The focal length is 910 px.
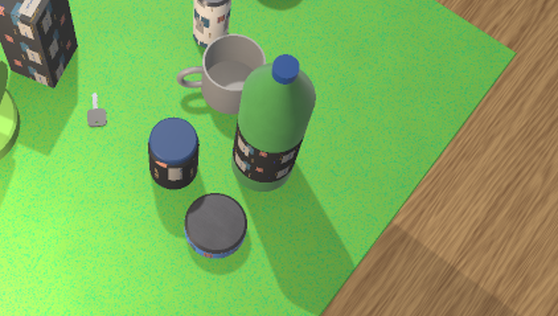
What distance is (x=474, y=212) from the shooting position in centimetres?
232.7

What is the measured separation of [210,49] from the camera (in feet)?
4.207

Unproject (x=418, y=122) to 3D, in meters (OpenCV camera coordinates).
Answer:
(0.201, -0.053, 1.352)

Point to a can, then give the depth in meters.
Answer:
(216, 225), 1.228 meters

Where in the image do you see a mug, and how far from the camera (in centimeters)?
(225, 70), 134.4 centimeters

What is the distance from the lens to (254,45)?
4.209 feet

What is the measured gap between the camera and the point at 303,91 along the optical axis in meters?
1.056

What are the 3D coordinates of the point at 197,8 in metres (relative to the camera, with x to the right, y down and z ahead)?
(-0.113, -0.209, 1.261)

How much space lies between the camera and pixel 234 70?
1.346 meters

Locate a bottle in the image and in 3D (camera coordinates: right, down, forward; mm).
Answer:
(271, 123), at (-9, -40, 1067)

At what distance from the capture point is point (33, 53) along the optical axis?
121.7 cm

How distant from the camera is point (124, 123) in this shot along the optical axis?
1303mm

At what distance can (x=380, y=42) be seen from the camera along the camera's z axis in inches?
54.79

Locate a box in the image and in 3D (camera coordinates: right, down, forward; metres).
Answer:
(33, 21), at (-0.312, -0.173, 1.127)
